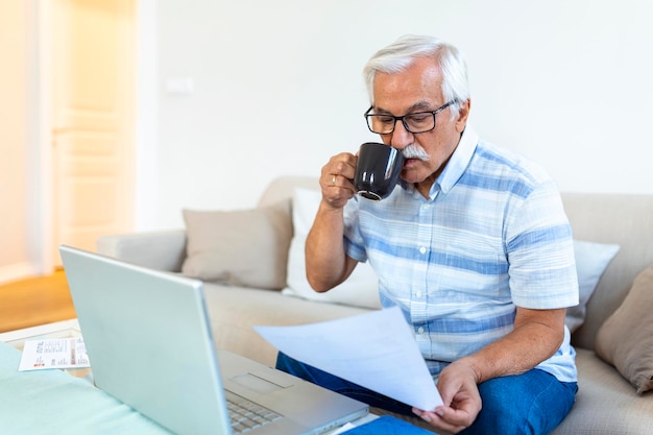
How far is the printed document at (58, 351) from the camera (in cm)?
124.3
